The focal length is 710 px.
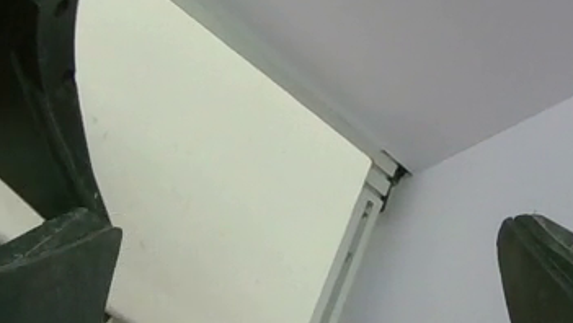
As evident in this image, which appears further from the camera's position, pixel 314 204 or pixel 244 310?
pixel 314 204

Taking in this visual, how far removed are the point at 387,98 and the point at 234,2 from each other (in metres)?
0.20

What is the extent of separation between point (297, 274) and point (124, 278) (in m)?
0.18

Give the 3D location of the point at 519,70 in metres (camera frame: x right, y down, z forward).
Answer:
(0.229, -0.089, 0.682)

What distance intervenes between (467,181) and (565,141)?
123mm

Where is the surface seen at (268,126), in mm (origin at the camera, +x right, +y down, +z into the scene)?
(-18, -37, 751)

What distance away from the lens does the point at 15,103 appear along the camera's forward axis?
26.9 cm

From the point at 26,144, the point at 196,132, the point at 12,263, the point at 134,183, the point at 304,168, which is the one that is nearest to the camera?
the point at 12,263

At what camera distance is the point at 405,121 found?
31.36 inches

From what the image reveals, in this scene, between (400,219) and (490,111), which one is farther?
(400,219)

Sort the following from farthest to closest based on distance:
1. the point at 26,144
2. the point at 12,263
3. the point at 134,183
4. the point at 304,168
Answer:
the point at 304,168 > the point at 134,183 > the point at 26,144 > the point at 12,263

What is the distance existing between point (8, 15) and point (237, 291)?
0.46 m

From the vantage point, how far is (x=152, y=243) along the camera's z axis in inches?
24.94

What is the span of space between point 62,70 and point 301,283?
0.48 meters

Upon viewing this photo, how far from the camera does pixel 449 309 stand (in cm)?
64.3

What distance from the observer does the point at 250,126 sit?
0.74m

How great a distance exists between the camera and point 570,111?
0.67 metres

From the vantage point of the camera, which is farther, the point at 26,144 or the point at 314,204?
the point at 314,204

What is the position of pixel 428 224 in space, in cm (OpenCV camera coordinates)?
(15.3, 6.7, 75.7)

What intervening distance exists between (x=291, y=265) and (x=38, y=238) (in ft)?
1.94

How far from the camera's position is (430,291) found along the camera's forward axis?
26.90 inches

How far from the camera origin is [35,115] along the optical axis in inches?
10.51

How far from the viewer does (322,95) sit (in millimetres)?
804
